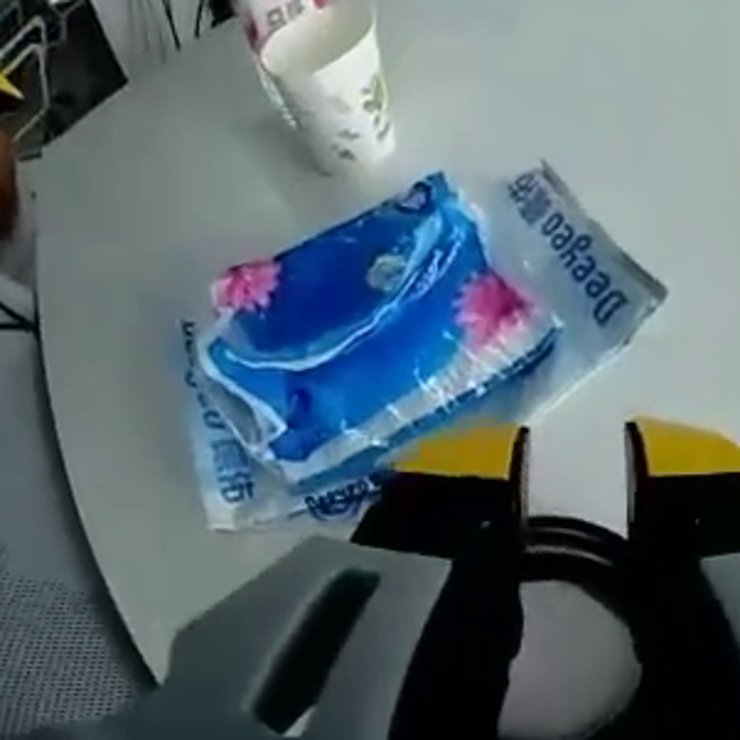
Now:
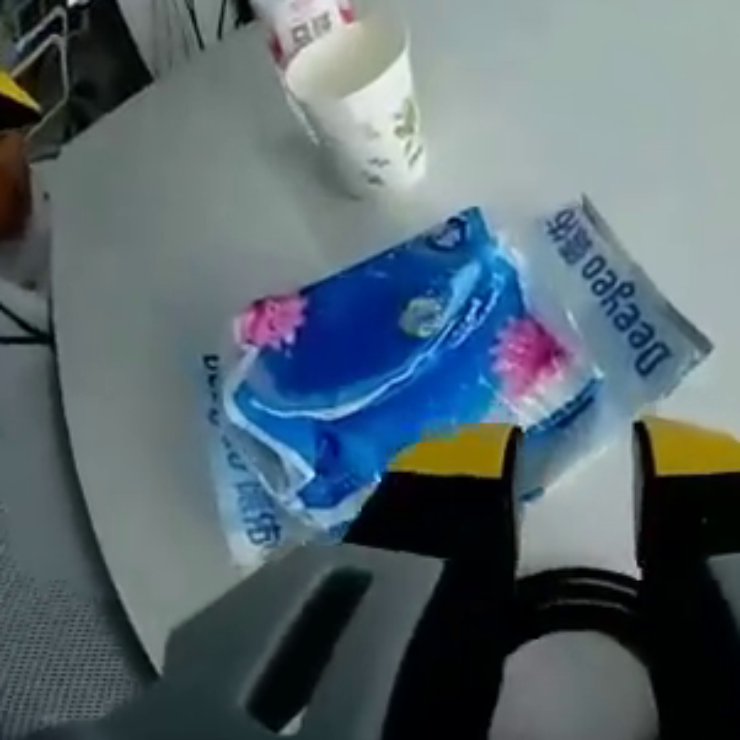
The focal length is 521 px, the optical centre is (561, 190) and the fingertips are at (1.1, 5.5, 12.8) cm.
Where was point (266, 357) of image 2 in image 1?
[241, 318]
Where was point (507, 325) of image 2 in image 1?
[470, 280]
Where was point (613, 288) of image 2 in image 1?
[571, 242]
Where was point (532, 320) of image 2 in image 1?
[494, 275]
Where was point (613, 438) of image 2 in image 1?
[573, 384]
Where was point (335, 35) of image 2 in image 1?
[308, 18]
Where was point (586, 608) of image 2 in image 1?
[552, 557]
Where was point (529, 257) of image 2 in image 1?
[489, 214]
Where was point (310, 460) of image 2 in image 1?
[282, 413]
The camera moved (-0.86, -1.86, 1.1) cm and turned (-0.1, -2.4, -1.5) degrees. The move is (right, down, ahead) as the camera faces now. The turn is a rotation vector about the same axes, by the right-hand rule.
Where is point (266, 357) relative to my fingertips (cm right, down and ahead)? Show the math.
In image 1: (241, 318)
Lens distortion: too large to triangulate
Depth by eye ≈ 18.3 cm
Right of the camera ≈ -12.3 cm
Down from the camera ≈ 7.0 cm
From the fingertips = (right, down, depth) - fingertips = (-12.3, 7.0, 18.3) - (1.1, 5.5, 12.8) = (-13.4, 1.5, 5.5) cm
Would closing now pinch that exact spot? no
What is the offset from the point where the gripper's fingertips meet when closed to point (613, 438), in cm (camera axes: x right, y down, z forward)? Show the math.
In image 1: (573, 384)
Lens distortion: too large to triangulate
Depth by eye ≈ 17.8 cm
Right of the camera ≈ 1.9 cm
Down from the camera ≈ 9.3 cm
From the fingertips = (right, down, depth) - fingertips = (1.9, 9.3, 17.8) - (1.1, 5.5, 12.8) = (0.8, 3.8, 5.0) cm
Would closing now pinch that exact spot? no
